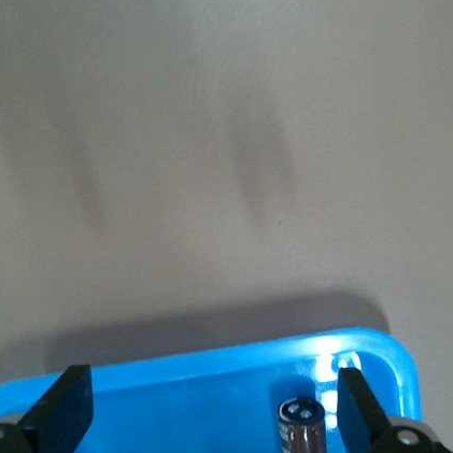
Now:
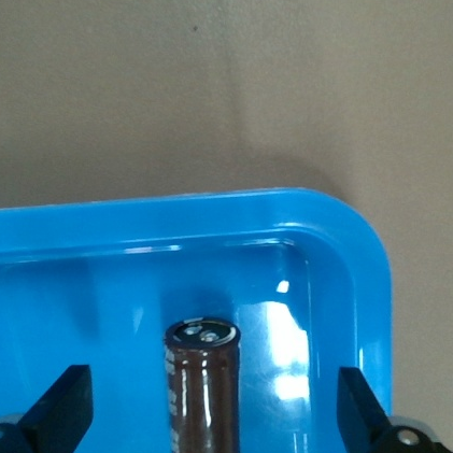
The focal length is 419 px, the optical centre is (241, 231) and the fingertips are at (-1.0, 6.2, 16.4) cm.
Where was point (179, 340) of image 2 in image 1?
[287, 419]
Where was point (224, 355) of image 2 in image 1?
[316, 427]
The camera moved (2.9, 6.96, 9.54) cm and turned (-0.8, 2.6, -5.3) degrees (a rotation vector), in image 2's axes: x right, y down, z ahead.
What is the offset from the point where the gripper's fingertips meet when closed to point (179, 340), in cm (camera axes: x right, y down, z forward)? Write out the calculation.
Same point in image 1: (287, 419)
Lens distortion: small
Without the rotation = (287, 419) rotated by (0.8, -2.6, 5.3) degrees = (251, 414)
Parallax in y = 414 - 340 = 74 px
Pixels from centre = 414 - 231 = 183 px
Depth = (focal length × move down - pixels from centre × move ahead) / parallax = (419 × 6.96 - 183 × 9.54) / 74 = (2916.24 - 1745.82) / 74 = 1170.42 / 74 = 15.8 cm
Right of the camera = (x - centre x) × depth / focal length = (179 - 241) × 15.8 / 419 = -2.3 cm
Down from the camera = (y - centre y) × depth / focal length = (340 - 231) × 15.8 / 419 = 4.1 cm
From the fingertips = (right, down, depth) - fingertips = (-2.3, 4.1, 15.8) - (-1.0, 6.2, 16.4) = (-1.3, -2.1, -0.6) cm
Between the fingers? no
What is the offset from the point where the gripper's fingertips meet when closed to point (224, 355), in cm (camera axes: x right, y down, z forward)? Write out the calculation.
Same point in image 1: (316, 427)
Lens distortion: small
Without the rotation = (316, 427) rotated by (0.8, -2.6, 5.3) degrees = (278, 424)
Parallax in y = 424 - 355 = 69 px
Pixels from centre = 424 - 231 = 193 px
Depth = (focal length × move down - pixels from centre × move ahead) / parallax = (419 × 6.96 - 193 × 9.54) / 69 = (2916.24 - 1841.22) / 69 = 1075.02 / 69 = 15.6 cm
Right of the camera = (x - centre x) × depth / focal length = (224 - 241) × 15.6 / 419 = -0.6 cm
Down from the camera = (y - centre y) × depth / focal length = (355 - 231) × 15.6 / 419 = 4.6 cm
From the fingertips = (right, down, depth) - fingertips = (-0.6, 4.6, 15.6) - (-1.0, 6.2, 16.4) = (0.4, -1.6, -0.8) cm
Between the fingers? maybe
